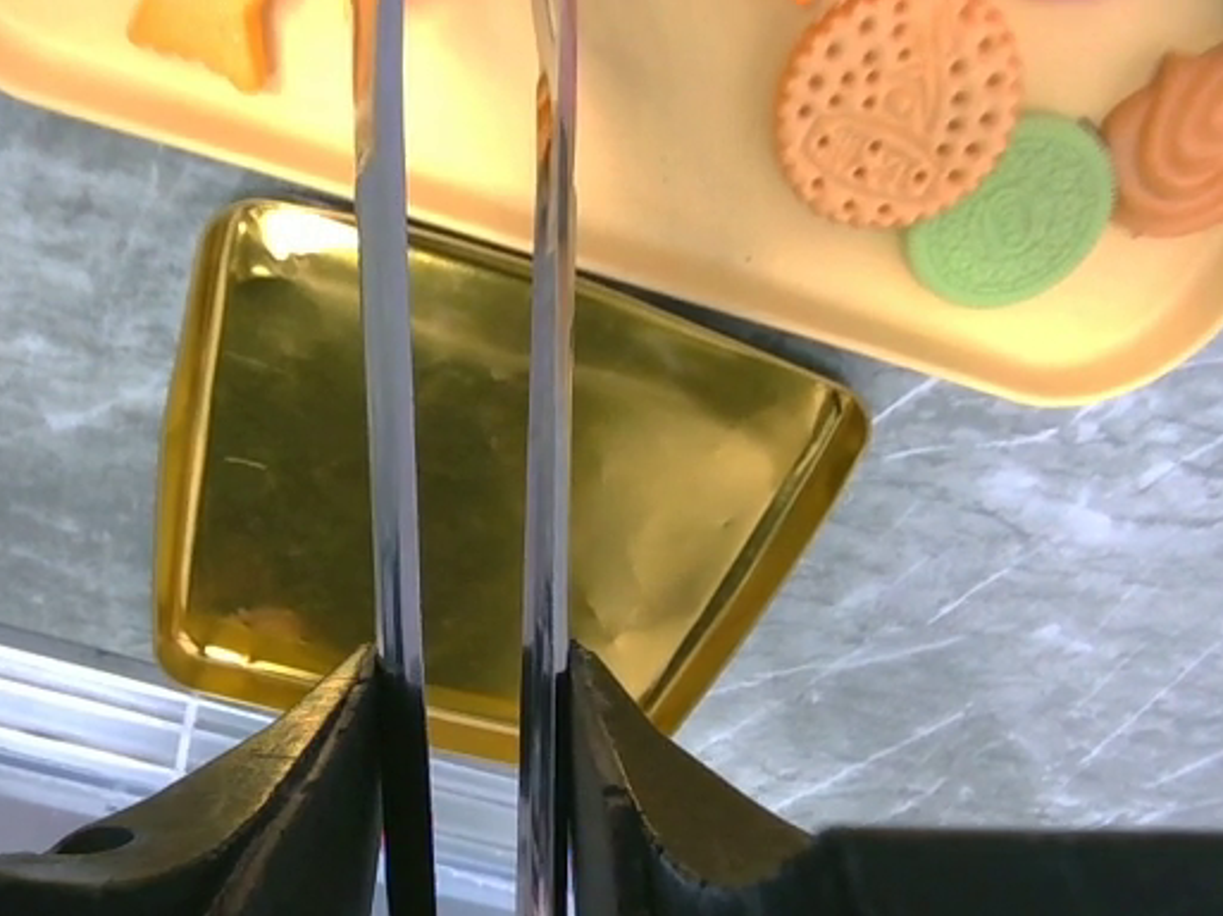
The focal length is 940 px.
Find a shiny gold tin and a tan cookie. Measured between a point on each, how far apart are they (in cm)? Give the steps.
Shiny gold tin: at (716, 452), depth ~ 26.2 cm
Tan cookie: at (902, 87), depth ~ 18.8 cm
Offset across the image ~ 6.9 cm
Depth offset = 26.2 - 18.8 = 7.4 cm
Distance = sqrt(offset across the image**2 + depth offset**2) = sqrt(6.9**2 + 7.4**2) = 10.1 cm
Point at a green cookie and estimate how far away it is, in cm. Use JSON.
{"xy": [1007, 242], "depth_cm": 21.2}
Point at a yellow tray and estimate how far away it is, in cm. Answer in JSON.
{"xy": [690, 211], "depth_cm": 21.8}
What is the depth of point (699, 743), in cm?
34.9
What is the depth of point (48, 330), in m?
0.247
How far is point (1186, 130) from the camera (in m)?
0.194
